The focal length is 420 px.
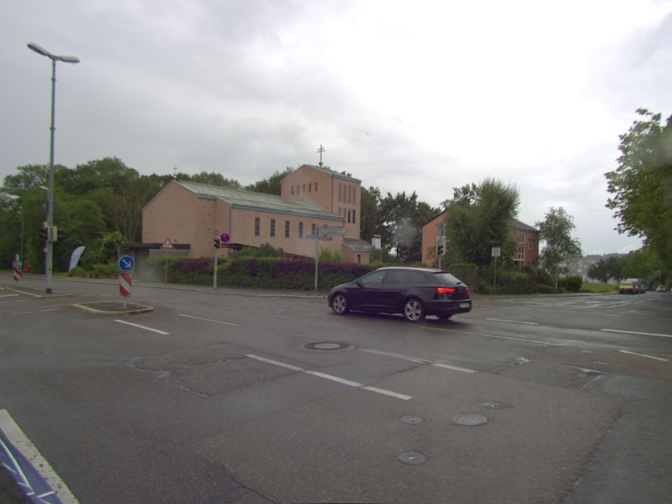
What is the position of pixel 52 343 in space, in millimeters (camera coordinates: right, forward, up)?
(-5408, 8094, -1696)

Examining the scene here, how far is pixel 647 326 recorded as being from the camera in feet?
36.2

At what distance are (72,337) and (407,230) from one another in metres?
66.9

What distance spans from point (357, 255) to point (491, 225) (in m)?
35.5

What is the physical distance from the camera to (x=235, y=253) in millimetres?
48116

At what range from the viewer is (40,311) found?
1409 centimetres

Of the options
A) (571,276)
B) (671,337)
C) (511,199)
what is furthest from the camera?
(571,276)

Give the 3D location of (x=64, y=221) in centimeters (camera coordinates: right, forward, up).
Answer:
(-3878, 6068, 425)

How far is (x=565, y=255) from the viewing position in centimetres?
4902

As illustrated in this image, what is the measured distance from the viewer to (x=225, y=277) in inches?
1054

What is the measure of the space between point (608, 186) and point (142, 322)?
2481cm

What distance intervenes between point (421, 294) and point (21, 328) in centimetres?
964

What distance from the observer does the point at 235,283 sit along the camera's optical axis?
26.1m

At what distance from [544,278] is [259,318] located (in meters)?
39.8

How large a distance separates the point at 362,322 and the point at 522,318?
17.0 feet

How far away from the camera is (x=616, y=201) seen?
23.3m

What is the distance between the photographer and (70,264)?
53449 millimetres

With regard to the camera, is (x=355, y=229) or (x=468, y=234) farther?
(x=355, y=229)

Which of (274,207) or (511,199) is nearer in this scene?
(511,199)

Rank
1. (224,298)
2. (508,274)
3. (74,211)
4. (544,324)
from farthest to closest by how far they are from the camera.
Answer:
1. (74,211)
2. (508,274)
3. (224,298)
4. (544,324)

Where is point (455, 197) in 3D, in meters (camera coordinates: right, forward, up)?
(11.61, 40.28, 5.12)

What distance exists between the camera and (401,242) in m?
72.4

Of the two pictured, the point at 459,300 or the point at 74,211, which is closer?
the point at 459,300
